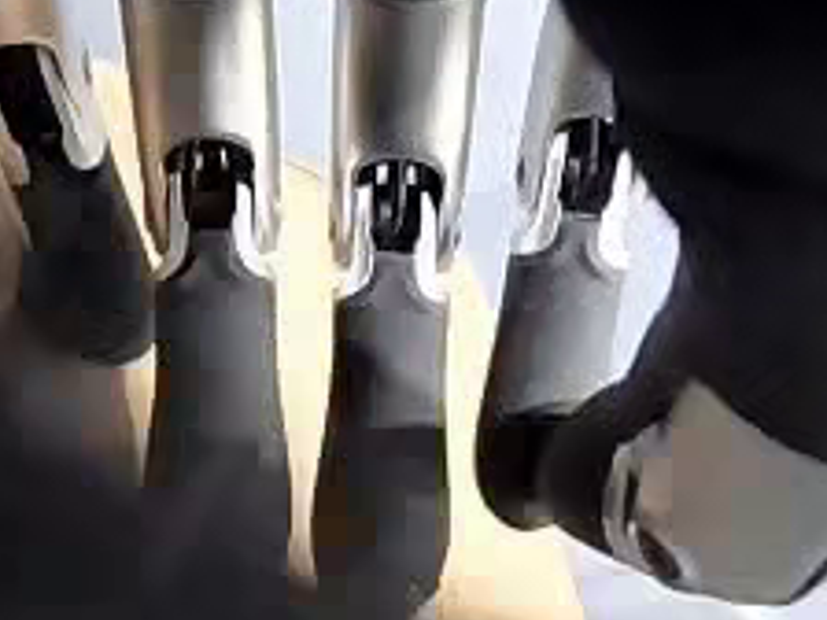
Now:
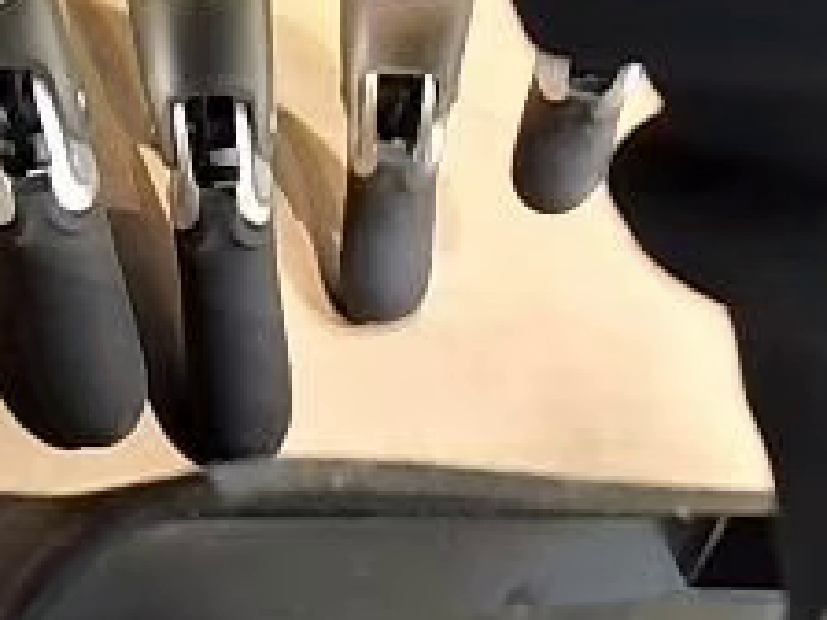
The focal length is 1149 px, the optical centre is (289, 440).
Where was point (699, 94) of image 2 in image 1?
on the gripper
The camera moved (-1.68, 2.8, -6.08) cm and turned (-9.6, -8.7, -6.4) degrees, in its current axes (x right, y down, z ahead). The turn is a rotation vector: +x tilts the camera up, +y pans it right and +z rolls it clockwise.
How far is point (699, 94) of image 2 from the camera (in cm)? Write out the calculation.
In image 1: it moves with the camera, so can't triangulate
Depth ≈ 5.7 cm
